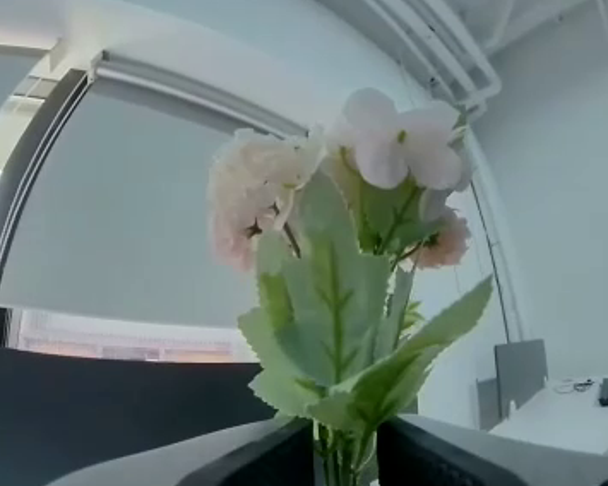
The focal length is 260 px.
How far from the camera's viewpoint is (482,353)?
771 millimetres

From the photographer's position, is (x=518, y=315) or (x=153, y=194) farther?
(x=518, y=315)

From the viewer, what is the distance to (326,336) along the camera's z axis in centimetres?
9.0

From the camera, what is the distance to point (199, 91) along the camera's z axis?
2.356 feet

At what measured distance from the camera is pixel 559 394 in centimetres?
62.7

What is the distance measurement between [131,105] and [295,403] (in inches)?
32.26

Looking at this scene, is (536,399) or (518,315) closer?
(536,399)

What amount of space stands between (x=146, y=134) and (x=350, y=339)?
2.416 ft

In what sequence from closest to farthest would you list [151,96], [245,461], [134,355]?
[245,461] → [134,355] → [151,96]

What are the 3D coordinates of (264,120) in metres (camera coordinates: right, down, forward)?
(-0.130, -0.393, 0.820)

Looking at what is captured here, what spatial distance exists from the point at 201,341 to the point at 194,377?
30.3 cm

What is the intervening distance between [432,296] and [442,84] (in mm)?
1696

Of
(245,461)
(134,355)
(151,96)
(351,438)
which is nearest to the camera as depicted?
(245,461)

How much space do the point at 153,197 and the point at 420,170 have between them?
0.605 m

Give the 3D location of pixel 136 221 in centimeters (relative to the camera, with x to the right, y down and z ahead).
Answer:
(-35.6, -5.5, 52.1)

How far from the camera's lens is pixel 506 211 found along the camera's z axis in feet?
4.680

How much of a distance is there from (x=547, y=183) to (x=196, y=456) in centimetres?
201.2

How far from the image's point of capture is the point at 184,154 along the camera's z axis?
2.117 feet

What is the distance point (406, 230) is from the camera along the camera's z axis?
102mm

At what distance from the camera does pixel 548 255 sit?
113.7cm

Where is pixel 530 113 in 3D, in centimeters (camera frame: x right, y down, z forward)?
(156.8, -102.7, 141.0)

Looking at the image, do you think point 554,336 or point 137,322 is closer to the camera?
point 137,322

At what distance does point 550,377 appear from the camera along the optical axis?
35.91 inches
